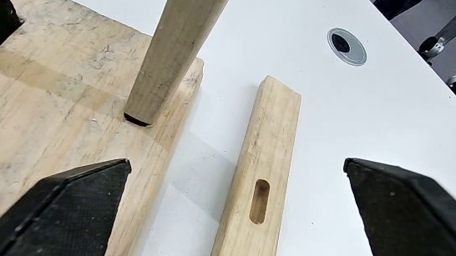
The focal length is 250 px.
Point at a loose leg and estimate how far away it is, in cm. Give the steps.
Pixel: (255, 211)
Opposite edges: (225, 204), (281, 220)
Size in pixels = √((281 - 225)² + (220 - 204)²) = 58 px
Real size ≈ 3.7 cm
Depth = focal length × real size / size in pixels = 250 × 3.7 / 58 = 15.9 cm
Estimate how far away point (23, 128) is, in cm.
12.6
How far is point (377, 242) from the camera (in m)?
0.077
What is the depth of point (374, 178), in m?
0.079
